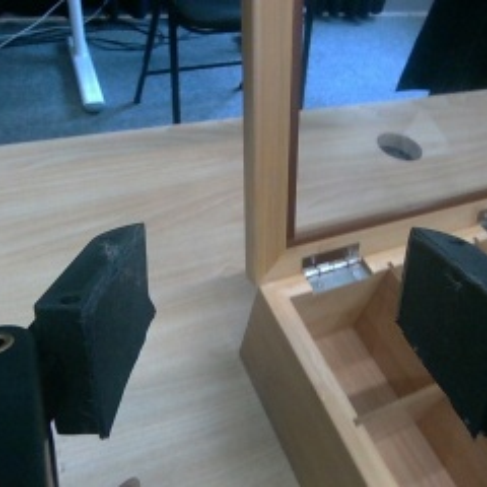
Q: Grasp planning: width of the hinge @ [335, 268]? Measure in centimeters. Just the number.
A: 1.9
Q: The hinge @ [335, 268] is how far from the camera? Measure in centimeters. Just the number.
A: 24.6
